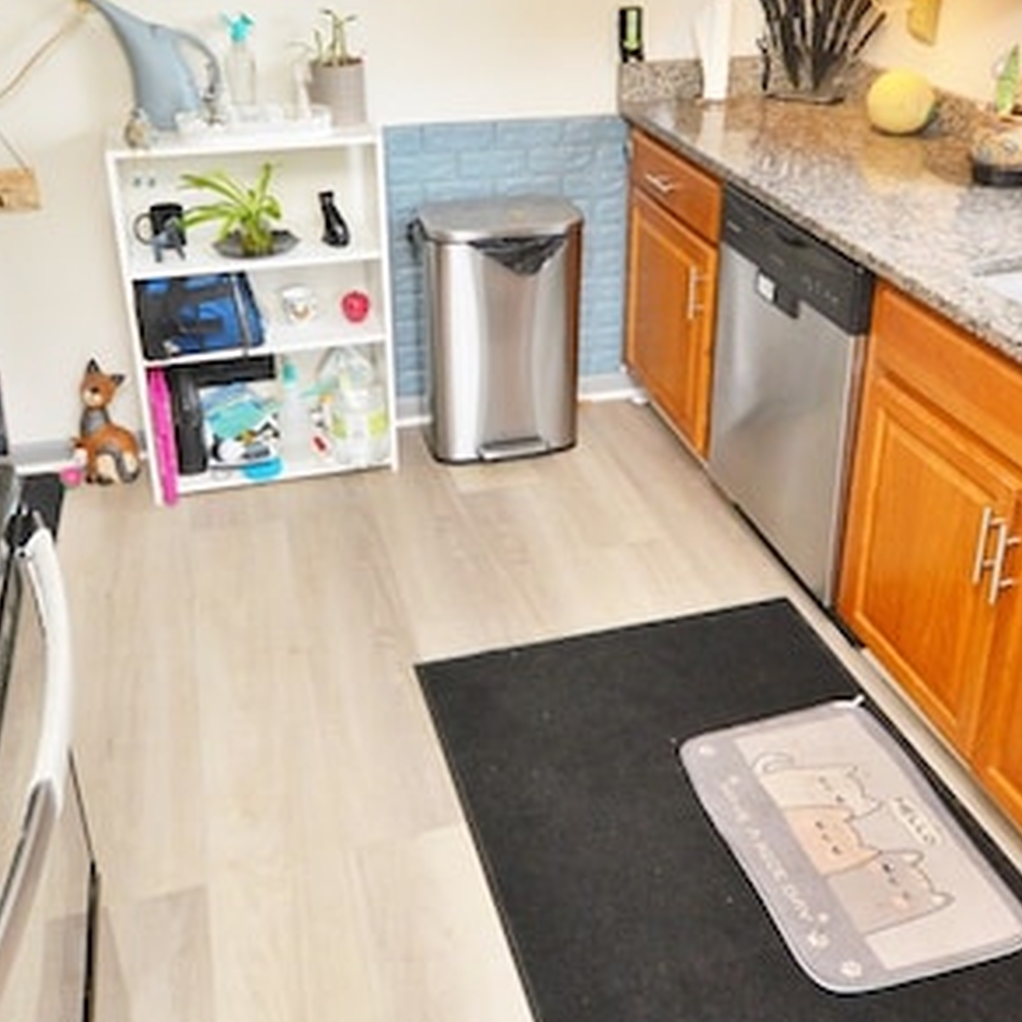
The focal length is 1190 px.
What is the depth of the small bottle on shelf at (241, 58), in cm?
288.9
